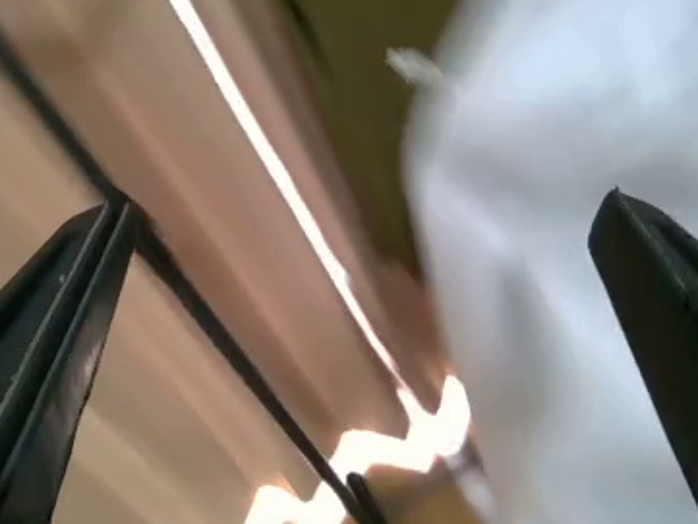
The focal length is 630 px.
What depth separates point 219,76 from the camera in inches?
27.10

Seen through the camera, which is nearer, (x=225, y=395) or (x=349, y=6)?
(x=349, y=6)

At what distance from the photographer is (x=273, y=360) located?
104.8cm

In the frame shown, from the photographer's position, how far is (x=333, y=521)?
1.202 m

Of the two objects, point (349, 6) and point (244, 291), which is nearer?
point (349, 6)

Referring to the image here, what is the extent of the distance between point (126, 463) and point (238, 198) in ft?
1.628

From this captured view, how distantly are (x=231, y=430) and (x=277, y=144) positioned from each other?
58.3cm

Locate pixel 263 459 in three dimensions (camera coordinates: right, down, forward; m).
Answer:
(-0.163, 0.369, 1.187)

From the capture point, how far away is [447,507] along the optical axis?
1.138m

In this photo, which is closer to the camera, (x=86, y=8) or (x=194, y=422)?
(x=86, y=8)

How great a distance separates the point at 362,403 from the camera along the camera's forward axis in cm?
118.4

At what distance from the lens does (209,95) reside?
2.306ft

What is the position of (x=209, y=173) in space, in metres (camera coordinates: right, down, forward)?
(-0.179, -0.114, 0.791)

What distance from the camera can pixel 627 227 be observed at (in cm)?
14.5

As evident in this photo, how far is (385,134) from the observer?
72.7 centimetres

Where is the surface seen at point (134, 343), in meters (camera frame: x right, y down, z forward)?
(-0.322, 0.120, 0.929)

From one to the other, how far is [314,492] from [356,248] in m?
0.579

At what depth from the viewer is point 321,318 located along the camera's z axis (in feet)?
3.272

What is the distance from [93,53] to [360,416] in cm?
81.8

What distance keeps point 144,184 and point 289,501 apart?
0.755 metres

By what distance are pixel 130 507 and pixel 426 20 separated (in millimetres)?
998
